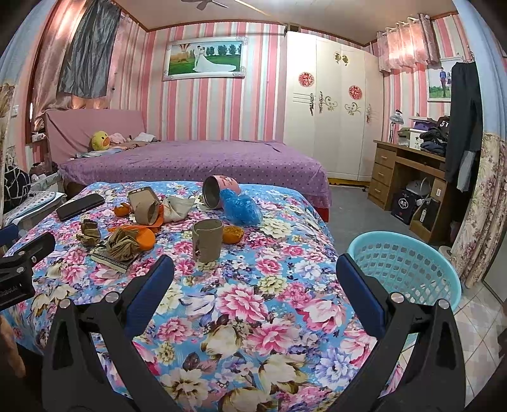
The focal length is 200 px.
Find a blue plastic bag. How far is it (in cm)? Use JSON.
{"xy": [241, 210], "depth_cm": 36.0}
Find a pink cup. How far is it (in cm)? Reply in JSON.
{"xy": [214, 183], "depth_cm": 46.7}
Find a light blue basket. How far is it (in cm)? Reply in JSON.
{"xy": [407, 266], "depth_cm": 32.8}
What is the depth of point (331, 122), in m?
2.36
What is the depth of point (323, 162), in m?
2.55
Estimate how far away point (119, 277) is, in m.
0.22
